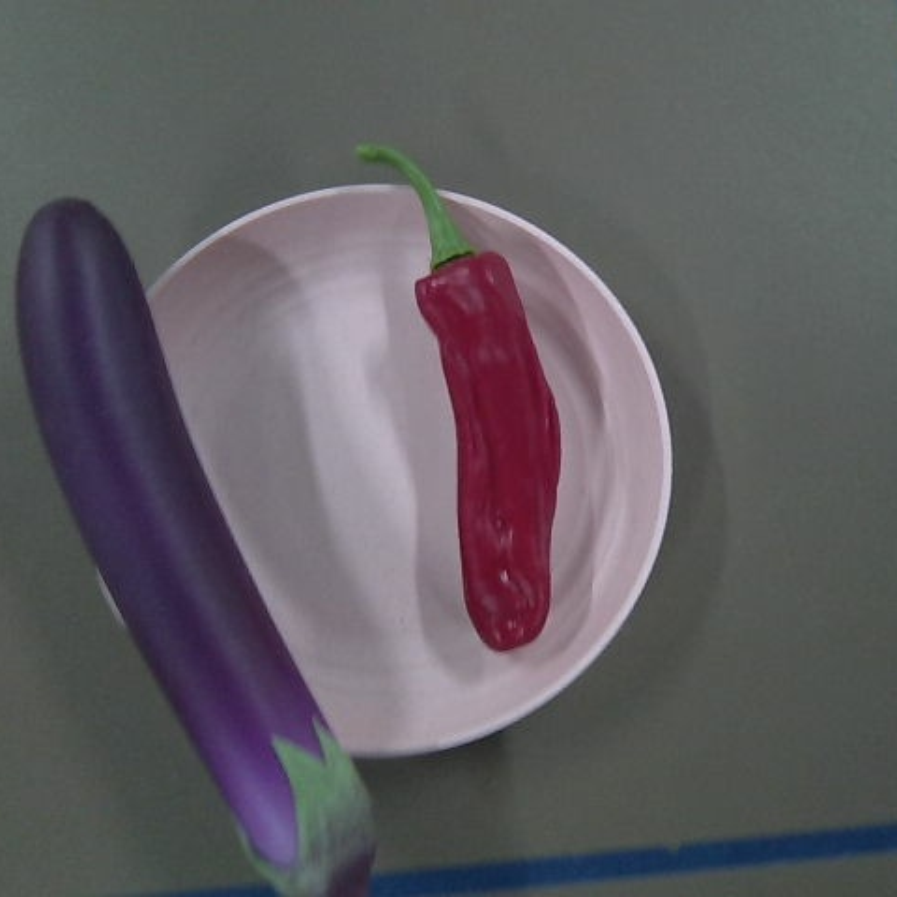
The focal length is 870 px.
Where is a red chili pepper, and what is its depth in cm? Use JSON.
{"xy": [468, 299], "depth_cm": 28.9}
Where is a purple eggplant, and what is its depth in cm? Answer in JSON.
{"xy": [152, 527], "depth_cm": 25.0}
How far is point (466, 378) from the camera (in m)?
0.29
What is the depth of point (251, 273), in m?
0.31
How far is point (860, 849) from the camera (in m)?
0.30
